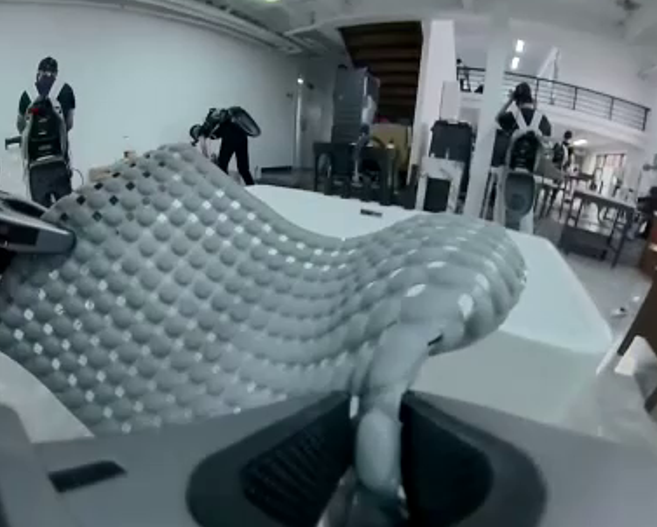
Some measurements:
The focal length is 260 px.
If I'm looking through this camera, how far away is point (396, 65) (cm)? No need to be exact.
344 cm
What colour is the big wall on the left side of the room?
The wall is white.
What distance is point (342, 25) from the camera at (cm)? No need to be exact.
289 cm
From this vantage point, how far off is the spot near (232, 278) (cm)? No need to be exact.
34 cm
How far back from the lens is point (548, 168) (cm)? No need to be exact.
232 cm
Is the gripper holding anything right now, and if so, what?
Yes, it is pinching a grey, flexible sheet with a bumpy, quilted-looking surface.
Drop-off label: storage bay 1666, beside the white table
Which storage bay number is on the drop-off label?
Bay 1666
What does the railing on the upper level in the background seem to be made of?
Dark metal
